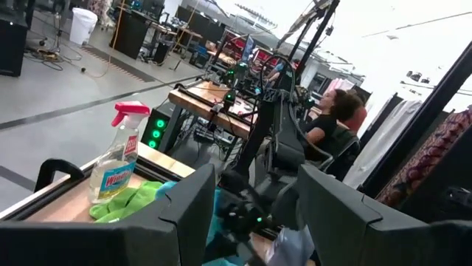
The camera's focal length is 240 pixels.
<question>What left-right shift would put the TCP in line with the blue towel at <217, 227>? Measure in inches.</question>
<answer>left 1.9 in</answer>
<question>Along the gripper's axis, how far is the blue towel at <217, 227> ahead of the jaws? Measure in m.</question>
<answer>0.242 m</answer>
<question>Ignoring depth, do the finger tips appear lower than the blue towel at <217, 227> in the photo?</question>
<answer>no</answer>
